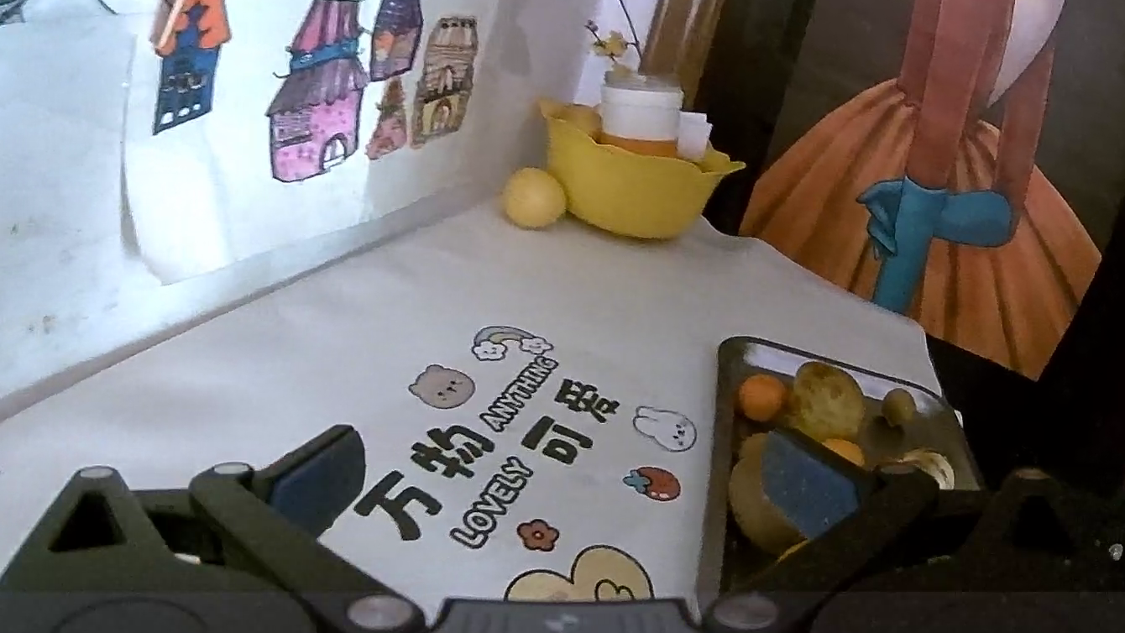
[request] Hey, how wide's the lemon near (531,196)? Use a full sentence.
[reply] From the image, the width of the lemon near (531,196) is estimated at 5.9 cm.
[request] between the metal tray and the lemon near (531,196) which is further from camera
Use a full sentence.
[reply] Comparing the lemon near (531,196) and the metal tray, the more distant object is the lemon.
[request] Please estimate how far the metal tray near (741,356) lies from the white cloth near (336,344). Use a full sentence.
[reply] In the real scene, the metal tray near (741,356) and the white cloth near (336,344) are separated by 29.0 cm, point to point.
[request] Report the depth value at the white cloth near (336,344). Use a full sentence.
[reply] From the look of it, the white cloth near (336,344) is 34.6 cm from the camera.
